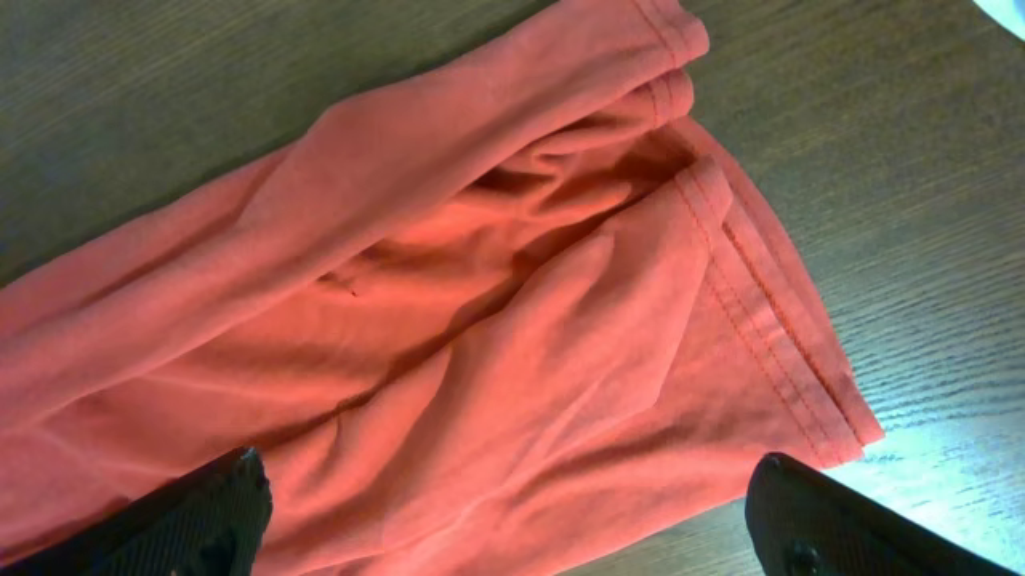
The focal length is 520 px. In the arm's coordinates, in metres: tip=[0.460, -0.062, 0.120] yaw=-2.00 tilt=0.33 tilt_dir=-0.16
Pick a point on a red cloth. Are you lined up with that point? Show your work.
Red cloth: pixel (478, 304)
Where the gripper would land: (533, 343)
Gap right in the image ≈ -0.024 m
Gap up in the image ≈ 0.013 m
Image right, in the arm's axes = (cos(yaw), sin(yaw)) = (cos(-2.00), sin(-2.00)) = (-0.416, -0.909)
Image up, in the arm's axes = (-sin(yaw), cos(yaw)) = (0.909, -0.416)
Move = gap right × image right + gap up × image up = -0.024 × (-0.416, -0.909) + 0.013 × (0.909, -0.416) = (0.022, 0.016) m
Target = tip + move = (0.460, -0.062) + (0.022, 0.016) = (0.482, -0.046) m
Length of the move = √(0.022² + 0.016²) = 0.027 m
Lined up (within 0.02 m)? 0.027 ≥ 0.02, so no
